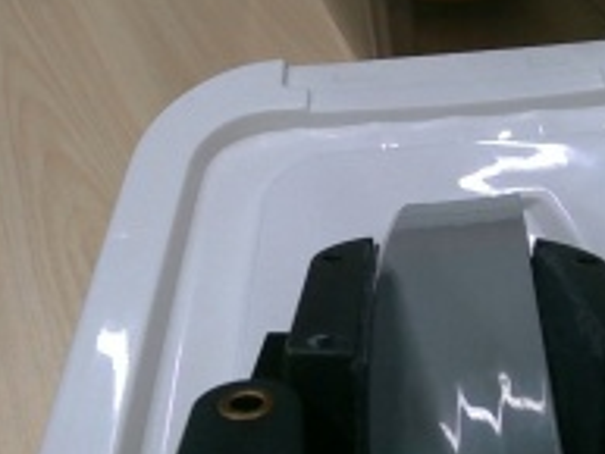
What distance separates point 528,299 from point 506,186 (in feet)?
0.286

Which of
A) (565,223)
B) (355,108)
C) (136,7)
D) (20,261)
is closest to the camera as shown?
(565,223)

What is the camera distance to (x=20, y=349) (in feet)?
0.783

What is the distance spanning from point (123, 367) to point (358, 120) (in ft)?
0.303

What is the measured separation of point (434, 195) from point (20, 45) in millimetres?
263

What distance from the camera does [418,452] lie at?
0.076m

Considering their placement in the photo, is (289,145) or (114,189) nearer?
(289,145)

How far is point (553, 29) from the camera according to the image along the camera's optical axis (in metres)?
0.243

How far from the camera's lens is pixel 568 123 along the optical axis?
0.582 ft

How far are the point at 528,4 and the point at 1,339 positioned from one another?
21.4cm

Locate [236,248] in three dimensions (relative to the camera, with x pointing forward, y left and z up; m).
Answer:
(0.167, 0.015, -0.005)

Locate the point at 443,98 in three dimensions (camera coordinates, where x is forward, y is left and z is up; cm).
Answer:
(18.2, -3.8, 3.5)

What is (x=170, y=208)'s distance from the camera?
167 mm

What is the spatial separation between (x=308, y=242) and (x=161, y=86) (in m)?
0.178

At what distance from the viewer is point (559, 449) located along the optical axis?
73 mm

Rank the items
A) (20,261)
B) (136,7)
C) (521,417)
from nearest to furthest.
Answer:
(521,417) < (20,261) < (136,7)

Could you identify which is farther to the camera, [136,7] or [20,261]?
[136,7]

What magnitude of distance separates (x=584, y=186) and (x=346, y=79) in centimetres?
7.0

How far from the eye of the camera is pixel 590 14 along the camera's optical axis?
24.2 cm

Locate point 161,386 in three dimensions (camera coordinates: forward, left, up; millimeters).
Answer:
(135, 27, -31)

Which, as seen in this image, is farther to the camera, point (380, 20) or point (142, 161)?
point (380, 20)

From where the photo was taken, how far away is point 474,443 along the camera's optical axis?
75mm

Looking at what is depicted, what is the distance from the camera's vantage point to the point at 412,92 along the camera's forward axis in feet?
0.604
